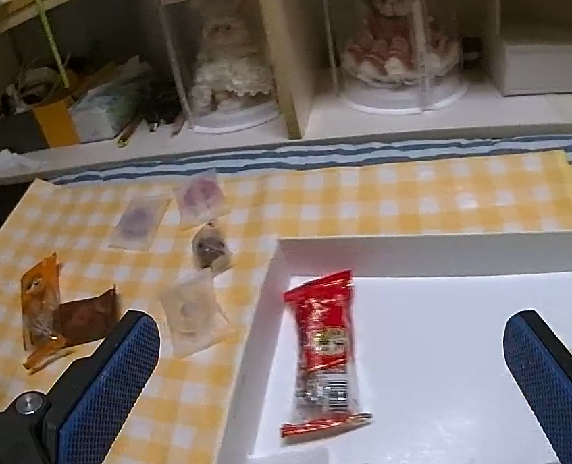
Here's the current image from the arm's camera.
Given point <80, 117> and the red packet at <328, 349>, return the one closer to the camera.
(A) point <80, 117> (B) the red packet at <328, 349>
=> B
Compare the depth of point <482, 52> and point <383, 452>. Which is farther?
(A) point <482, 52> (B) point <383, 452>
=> A
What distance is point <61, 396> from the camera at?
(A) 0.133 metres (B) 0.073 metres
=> B
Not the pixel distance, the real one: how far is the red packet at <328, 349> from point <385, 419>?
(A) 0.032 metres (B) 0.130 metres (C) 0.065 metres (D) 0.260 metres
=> C
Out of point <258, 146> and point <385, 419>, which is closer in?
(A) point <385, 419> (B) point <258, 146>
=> A
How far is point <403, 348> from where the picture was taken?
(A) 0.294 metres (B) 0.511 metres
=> A
